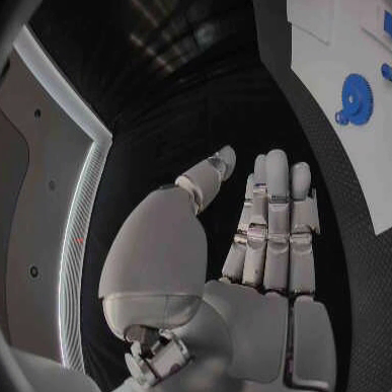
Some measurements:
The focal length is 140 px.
the surface at (132, 127) camera depth: 130 centimetres
the surface at (119, 201) range from camera: 103 centimetres
the surface at (312, 90) z-depth: 20 centimetres
farther item, the surface at (248, 76) vs the surface at (121, 76): the surface at (121, 76)
3D dist the surface at (121, 76) to the surface at (170, 64): 47 centimetres
the surface at (170, 64) z distance from camera: 103 centimetres
the surface at (140, 68) z-depth: 99 centimetres
true distance the surface at (119, 201) to the surface at (312, 90): 123 centimetres
